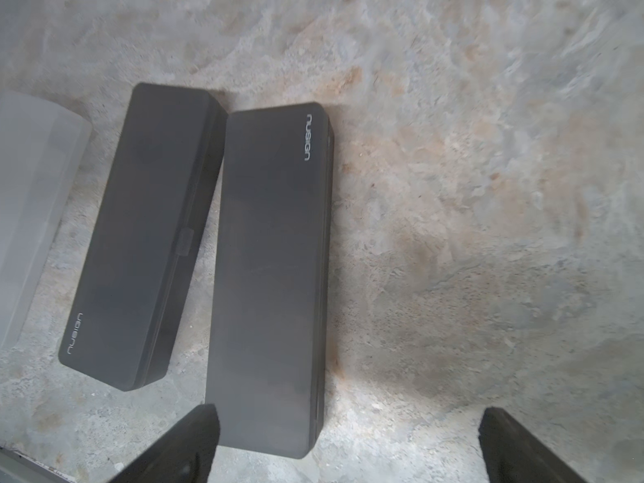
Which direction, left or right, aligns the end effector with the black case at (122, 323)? left
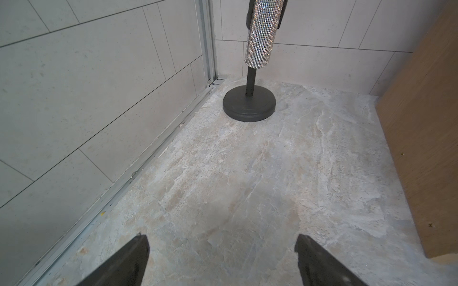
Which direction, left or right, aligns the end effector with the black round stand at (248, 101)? right
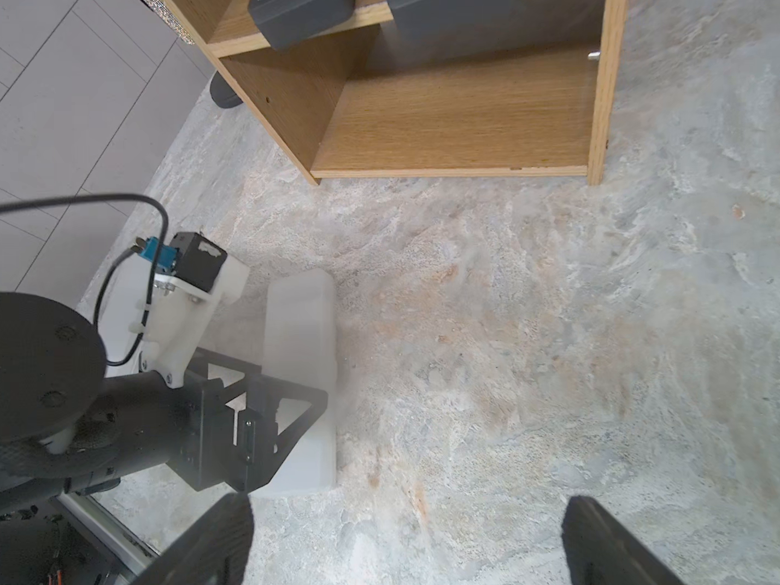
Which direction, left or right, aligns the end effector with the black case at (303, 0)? left
